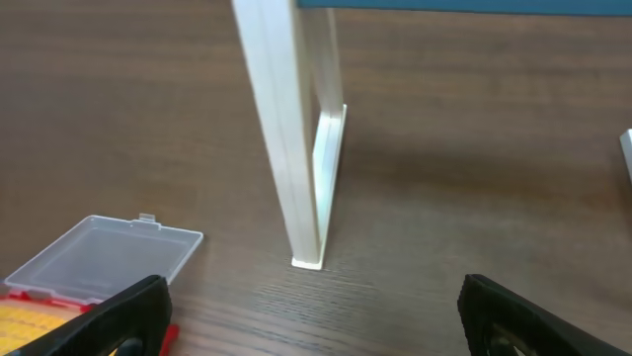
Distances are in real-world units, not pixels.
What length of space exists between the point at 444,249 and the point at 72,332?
270mm

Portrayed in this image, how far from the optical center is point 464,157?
314mm

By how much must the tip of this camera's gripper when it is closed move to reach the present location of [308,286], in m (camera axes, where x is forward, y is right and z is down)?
(0.179, -0.005, 0.060)

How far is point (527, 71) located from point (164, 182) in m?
0.41

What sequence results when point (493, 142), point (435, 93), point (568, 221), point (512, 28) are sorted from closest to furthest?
point (568, 221), point (493, 142), point (435, 93), point (512, 28)

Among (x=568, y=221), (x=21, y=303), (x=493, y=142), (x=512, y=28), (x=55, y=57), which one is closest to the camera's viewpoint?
(x=21, y=303)

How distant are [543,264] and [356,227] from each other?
156 millimetres

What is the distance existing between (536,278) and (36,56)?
2.119 feet

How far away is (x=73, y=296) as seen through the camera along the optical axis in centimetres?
23.6

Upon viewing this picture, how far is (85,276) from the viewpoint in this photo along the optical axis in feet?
0.84

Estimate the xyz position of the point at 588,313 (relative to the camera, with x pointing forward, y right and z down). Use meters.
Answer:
(0.247, 0.211, 0.102)

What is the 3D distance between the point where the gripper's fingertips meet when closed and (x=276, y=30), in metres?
0.09

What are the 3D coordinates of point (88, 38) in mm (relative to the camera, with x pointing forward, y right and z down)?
(450, -316, -200)

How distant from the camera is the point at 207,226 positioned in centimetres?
31.1

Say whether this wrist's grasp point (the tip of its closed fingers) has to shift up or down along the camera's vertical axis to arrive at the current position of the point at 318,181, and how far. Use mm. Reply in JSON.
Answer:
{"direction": "up", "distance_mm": 30}

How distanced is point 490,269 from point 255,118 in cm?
27.2

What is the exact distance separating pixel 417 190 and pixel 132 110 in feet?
1.10

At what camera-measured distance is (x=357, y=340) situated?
0.26m

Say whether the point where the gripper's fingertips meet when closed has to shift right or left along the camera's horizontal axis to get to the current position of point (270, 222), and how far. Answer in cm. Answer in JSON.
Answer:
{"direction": "left", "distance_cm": 4.2}

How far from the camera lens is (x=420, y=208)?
297 mm

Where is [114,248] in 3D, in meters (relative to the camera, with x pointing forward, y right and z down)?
(0.290, -0.180, 0.061)

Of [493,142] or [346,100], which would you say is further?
[346,100]

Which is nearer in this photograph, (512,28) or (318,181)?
(318,181)

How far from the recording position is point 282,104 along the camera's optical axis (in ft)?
0.46

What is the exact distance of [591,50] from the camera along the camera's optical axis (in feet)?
1.15

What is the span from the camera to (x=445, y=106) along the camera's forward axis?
0.34 meters

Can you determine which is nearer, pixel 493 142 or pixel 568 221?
pixel 568 221
